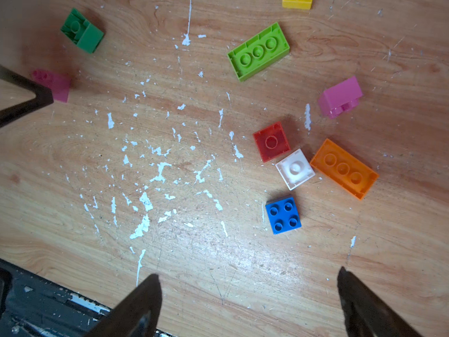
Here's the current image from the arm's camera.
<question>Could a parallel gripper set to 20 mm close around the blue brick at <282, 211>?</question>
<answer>no</answer>
